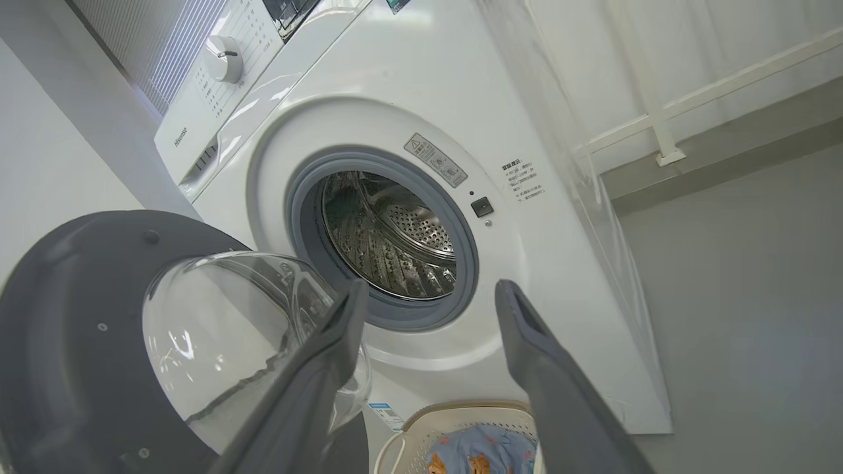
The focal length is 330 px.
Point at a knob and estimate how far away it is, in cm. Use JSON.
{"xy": [220, 51], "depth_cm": 38.1}
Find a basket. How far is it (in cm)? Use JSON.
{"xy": [443, 419], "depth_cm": 60.5}
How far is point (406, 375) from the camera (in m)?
0.61
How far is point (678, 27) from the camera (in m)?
0.87
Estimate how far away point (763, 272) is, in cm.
61.0
